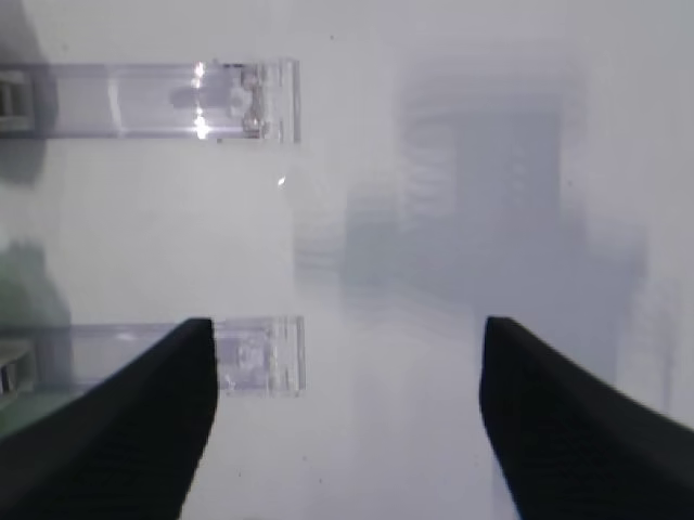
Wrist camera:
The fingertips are 13.5 centimeters off the table.
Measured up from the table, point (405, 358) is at 0.0 centimeters.
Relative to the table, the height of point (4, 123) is 1.9 centimeters.
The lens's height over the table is 25.3 centimeters.
